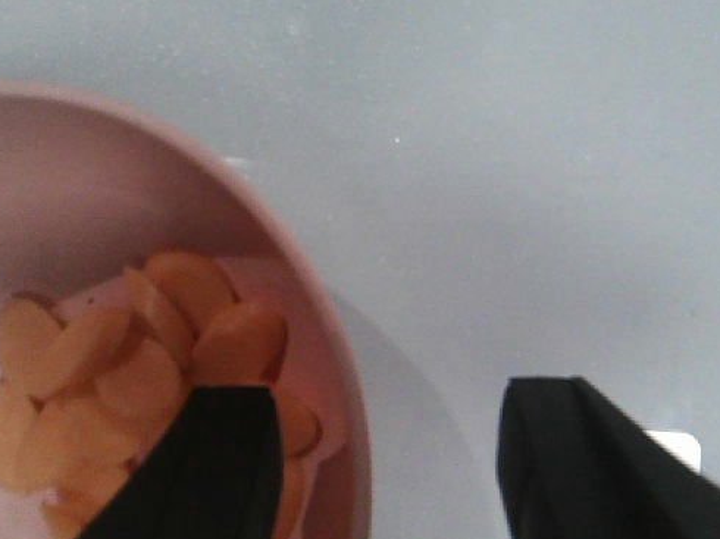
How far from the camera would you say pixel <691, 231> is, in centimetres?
17.6 cm
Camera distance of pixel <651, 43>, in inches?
7.0 in
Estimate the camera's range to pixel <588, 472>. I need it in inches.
3.5 in
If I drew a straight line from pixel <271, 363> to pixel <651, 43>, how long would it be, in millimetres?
122 mm
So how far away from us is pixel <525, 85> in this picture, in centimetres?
18.1 cm
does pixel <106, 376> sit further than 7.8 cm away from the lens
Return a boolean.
True
